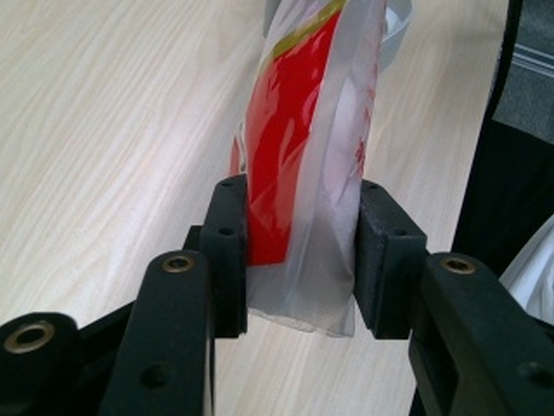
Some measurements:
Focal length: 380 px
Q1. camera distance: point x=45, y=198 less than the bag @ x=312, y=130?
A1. no

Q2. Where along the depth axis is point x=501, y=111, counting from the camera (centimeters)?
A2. 106.9

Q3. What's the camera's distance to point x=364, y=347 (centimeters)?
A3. 26.1

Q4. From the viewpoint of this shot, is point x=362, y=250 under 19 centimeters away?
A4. yes

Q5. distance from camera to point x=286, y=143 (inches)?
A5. 3.8

